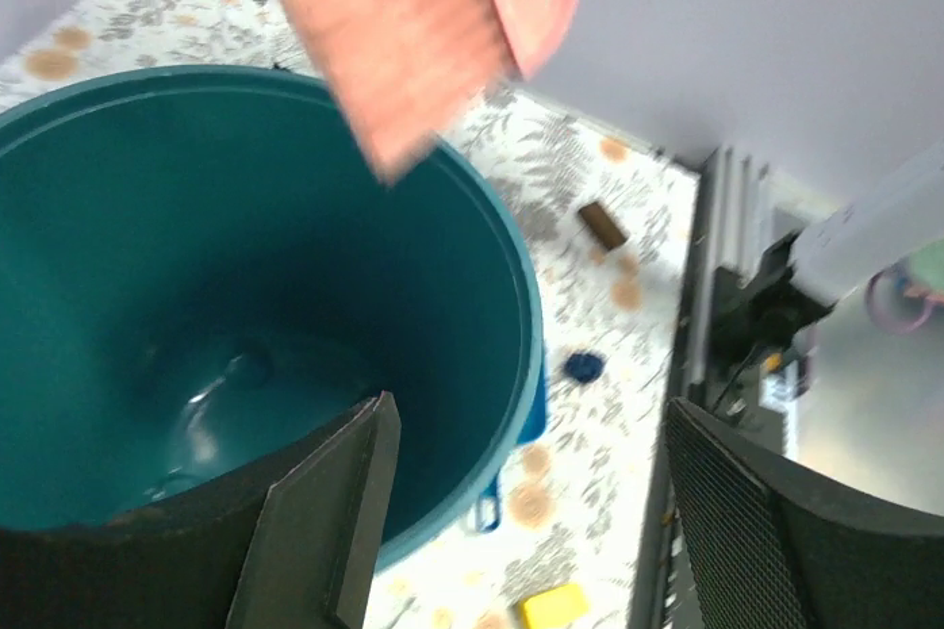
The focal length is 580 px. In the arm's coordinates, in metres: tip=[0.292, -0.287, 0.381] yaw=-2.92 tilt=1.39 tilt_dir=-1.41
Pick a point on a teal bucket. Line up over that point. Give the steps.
Teal bucket: pixel (213, 290)
Spot straight below the gripper: (459, 486)
Error right in the picture ~ -0.149 m
Error up in the picture ~ 0.161 m
Picture right, in the arm's axes = (cos(yaw), sin(yaw)) = (cos(-2.92), sin(-2.92)) = (-0.976, -0.220)
Picture up, in the arm's axes = (-sin(yaw), cos(yaw)) = (0.220, -0.976)
Move = error right * picture right + error up * picture up = -0.149 * (-0.976, -0.220) + 0.161 * (0.220, -0.976) = (0.181, -0.124) m
Goal = tip + move = (0.292, -0.287) + (0.181, -0.124) = (0.473, -0.411) m
Distance to move = sqrt(0.181**2 + (-0.124)**2) = 0.219 m
Lined up to begin with (within 0.02 m)? 0.219 >= 0.02, so no
